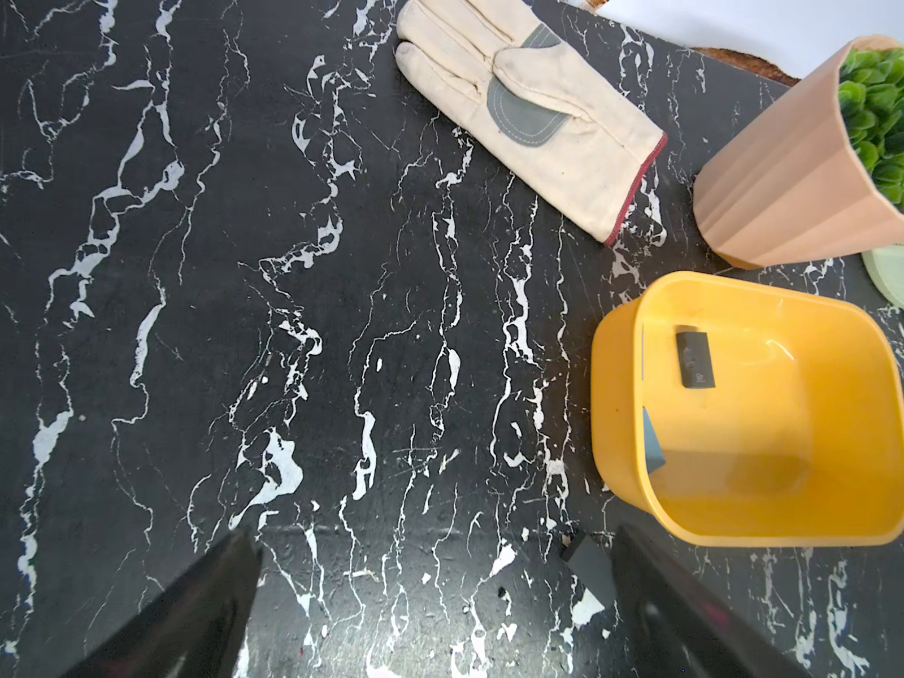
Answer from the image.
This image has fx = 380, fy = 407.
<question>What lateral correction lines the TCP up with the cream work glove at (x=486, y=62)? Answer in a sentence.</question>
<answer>The left/right gap between the gripper fingers and the cream work glove measures 3.9 cm right.</answer>
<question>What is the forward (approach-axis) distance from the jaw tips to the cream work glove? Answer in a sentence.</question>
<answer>The approach-axis offset between the TCP and the cream work glove is 31.1 cm.</answer>
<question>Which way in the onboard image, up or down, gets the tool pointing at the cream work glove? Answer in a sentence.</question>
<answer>To face the cream work glove head-on, the arm should shift in its camera frame up.</answer>
